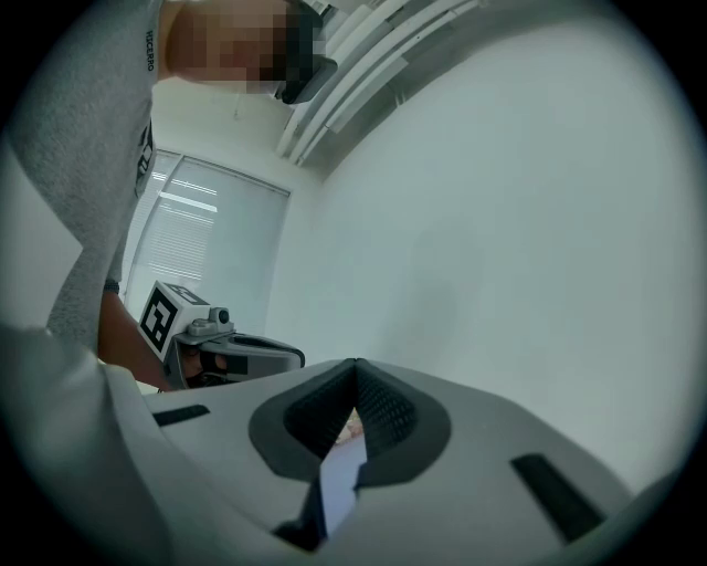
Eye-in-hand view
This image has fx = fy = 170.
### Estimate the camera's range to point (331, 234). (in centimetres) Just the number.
113.8

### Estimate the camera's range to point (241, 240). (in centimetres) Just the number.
115.1

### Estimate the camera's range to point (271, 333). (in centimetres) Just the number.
117.5

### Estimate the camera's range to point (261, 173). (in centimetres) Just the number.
126.6

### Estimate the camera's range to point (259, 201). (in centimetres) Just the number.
125.8

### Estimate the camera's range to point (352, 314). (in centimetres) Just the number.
77.5

